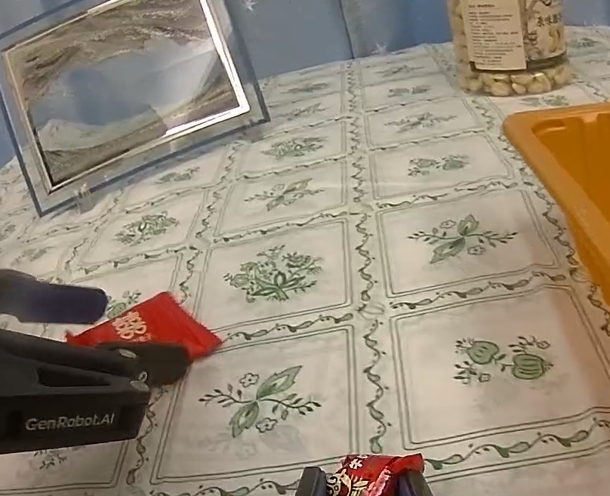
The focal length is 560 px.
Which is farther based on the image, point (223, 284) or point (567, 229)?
point (223, 284)

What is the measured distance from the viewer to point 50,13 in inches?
17.38

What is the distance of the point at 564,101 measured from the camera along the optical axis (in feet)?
1.333

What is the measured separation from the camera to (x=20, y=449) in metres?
0.141

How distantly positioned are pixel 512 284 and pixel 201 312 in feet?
0.510

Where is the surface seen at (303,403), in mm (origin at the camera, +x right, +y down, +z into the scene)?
(-1, 61, 219)

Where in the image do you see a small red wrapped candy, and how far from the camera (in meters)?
[366, 494], 0.126 meters

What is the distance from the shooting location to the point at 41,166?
457 mm

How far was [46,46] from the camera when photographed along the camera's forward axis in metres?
0.444

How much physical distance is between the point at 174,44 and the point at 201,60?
0.028m

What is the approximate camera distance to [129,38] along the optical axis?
459mm

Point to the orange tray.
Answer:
[589,188]

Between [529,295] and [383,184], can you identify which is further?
[383,184]

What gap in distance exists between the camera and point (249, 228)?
0.348 metres

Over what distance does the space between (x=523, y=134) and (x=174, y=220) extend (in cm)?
24.6

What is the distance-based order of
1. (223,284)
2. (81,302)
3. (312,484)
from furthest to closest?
(223,284) > (81,302) > (312,484)

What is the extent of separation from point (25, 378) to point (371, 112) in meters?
0.385

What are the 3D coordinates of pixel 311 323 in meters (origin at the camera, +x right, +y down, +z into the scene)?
(0.003, 0.035, 0.259)

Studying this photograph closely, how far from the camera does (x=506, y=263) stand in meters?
0.257
